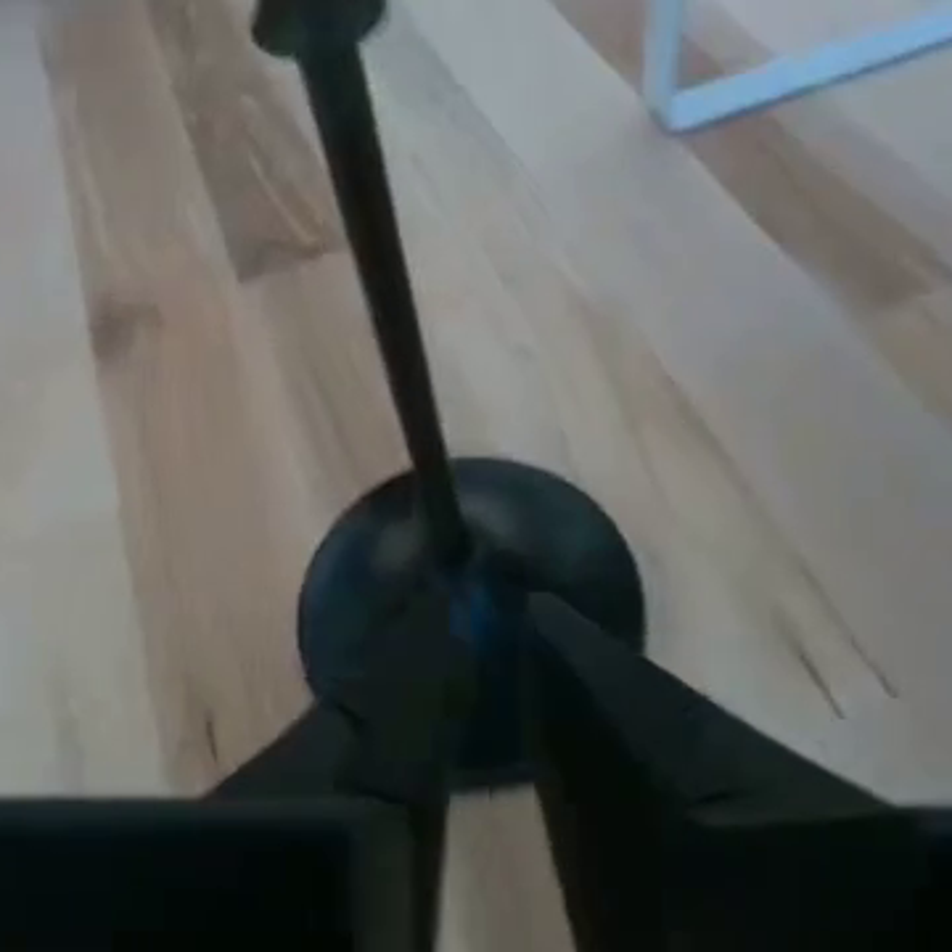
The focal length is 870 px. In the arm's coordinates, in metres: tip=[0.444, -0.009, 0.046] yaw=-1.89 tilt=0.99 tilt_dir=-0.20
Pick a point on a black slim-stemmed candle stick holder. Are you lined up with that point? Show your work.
Black slim-stemmed candle stick holder: at (461, 569)
Where the gripper would land if lowered vertically: (523, 763)
Offset right in the image ≈ -0.009 m
Offset up in the image ≈ 0.030 m
Image right, in the arm's axes = (cos(yaw), sin(yaw)) = (cos(-1.89), sin(-1.89)) = (-0.314, -0.949)
Image up, in the arm's axes = (-sin(yaw), cos(yaw)) = (0.949, -0.314)
Move = offset right × image right + offset up × image up = -0.009 × (-0.314, -0.949) + 0.030 × (0.949, -0.314) = (0.031, -0.001) m
Goal = tip + move = (0.444, -0.009) + (0.031, -0.001) = (0.475, -0.010) m
Distance to move = √(0.031² + (-0.001)²) = 0.031 m
Lined up (within 0.02 m)? 0.031 ≥ 0.02, so no
